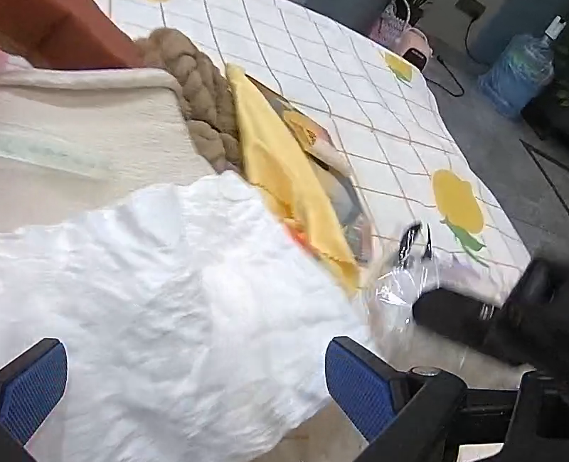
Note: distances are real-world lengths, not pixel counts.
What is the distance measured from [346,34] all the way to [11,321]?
0.567 meters

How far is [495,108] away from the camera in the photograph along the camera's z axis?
240.3 centimetres

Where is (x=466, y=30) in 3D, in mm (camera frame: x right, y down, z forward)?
(906, -943, 2333)

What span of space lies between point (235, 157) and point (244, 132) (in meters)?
0.022

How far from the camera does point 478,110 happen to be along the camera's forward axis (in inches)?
87.12

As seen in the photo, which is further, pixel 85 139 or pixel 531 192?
pixel 531 192

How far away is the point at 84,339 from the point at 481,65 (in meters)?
2.731

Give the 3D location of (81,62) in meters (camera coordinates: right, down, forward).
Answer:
(-0.084, -0.072, 0.206)

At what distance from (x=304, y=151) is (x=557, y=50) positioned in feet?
8.628

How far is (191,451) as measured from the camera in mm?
141

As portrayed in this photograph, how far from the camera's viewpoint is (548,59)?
2.255 metres

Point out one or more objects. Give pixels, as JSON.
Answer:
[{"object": "crumpled white cloth", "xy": [165, 308]}]

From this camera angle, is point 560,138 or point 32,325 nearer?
point 32,325

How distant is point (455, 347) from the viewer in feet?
0.556

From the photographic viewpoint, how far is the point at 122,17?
0.381 metres

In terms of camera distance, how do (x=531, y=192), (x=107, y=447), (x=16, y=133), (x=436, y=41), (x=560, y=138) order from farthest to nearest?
(x=560, y=138) → (x=436, y=41) → (x=531, y=192) → (x=16, y=133) → (x=107, y=447)

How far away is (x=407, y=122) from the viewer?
0.532 metres

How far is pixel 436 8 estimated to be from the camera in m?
2.204
